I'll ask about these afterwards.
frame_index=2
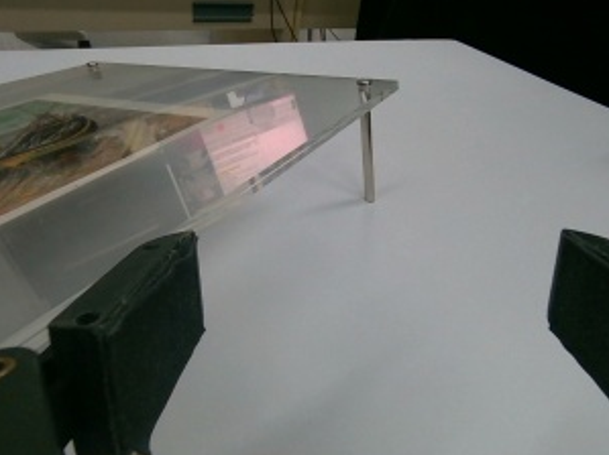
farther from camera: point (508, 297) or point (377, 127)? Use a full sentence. Of point (508, 297) and point (377, 127), the one with the larger depth is point (377, 127).
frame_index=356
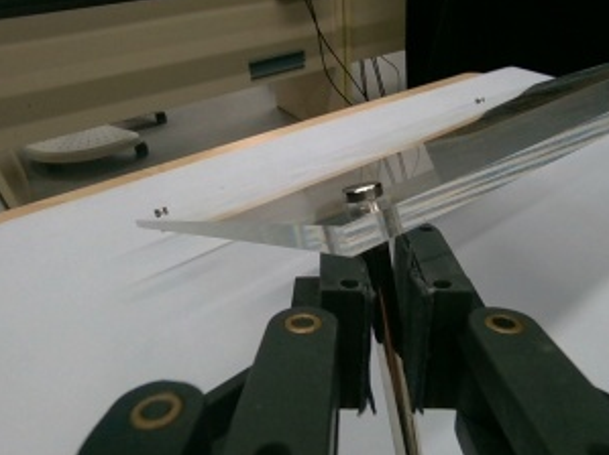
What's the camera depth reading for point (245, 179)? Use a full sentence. Point (245, 179) lies at roughly 15.5 inches from the camera.
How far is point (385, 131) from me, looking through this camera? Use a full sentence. The distance from the camera to point (385, 131) is 18.1 inches.
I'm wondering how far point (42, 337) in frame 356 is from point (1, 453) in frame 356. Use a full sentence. Between point (1, 453) in frame 356 and point (42, 337) in frame 356, the distance is 2.7 inches.
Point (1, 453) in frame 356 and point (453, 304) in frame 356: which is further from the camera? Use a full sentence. Comparing point (1, 453) in frame 356 with point (453, 304) in frame 356, the object at greater depth is point (1, 453) in frame 356.
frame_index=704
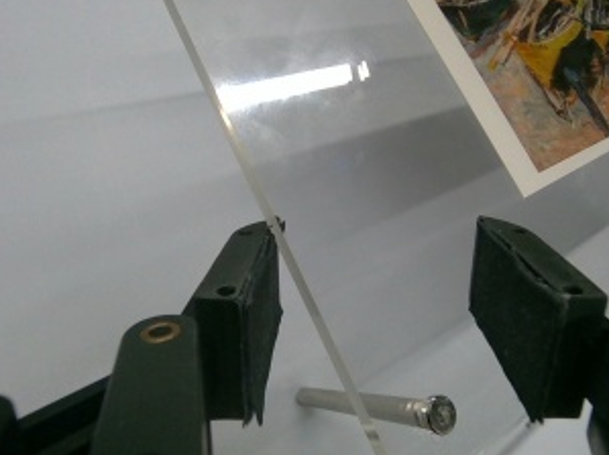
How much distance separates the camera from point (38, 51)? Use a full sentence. Point (38, 51) appears at a camera distance of 9.5 inches.
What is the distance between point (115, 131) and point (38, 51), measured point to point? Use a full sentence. In the real scene, point (115, 131) and point (38, 51) are separated by 3.0 inches, point to point.
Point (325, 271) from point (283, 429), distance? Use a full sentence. Point (325, 271) and point (283, 429) sit about 2.5 inches from each other.
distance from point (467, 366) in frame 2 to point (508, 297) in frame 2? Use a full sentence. The segment joining point (467, 366) in frame 2 and point (508, 297) in frame 2 has a length of 2.2 inches.
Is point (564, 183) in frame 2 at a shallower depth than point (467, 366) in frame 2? No
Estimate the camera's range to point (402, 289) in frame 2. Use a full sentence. The distance from the camera to point (402, 289) in frame 2 is 8.1 inches.
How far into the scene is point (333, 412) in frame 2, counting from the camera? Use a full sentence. Along the camera's viewing axis, point (333, 412) in frame 2 is 6.0 inches out.
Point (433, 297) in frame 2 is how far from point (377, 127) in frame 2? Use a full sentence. Measured point to point, point (377, 127) in frame 2 and point (433, 297) in frame 2 are 7.3 inches apart.
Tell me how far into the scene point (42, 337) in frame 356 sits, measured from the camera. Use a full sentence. Point (42, 337) in frame 356 appears at a camera distance of 10.4 inches.
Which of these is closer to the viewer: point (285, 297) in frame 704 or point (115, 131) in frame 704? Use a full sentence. Weighing point (285, 297) in frame 704 against point (115, 131) in frame 704 for camera distance, the nearer is point (285, 297) in frame 704.
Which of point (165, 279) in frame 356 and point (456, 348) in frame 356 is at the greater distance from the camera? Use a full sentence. Ranking point (165, 279) in frame 356 and point (456, 348) in frame 356 by depth, the farther comes out as point (165, 279) in frame 356.
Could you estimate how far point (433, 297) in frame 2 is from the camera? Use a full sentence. From the lens, point (433, 297) in frame 2 is about 8.0 inches away.
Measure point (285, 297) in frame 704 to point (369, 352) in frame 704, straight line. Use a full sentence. Measured in 3D, the distance from point (285, 297) in frame 704 to point (369, 352) in frame 704 is 1.5 inches.
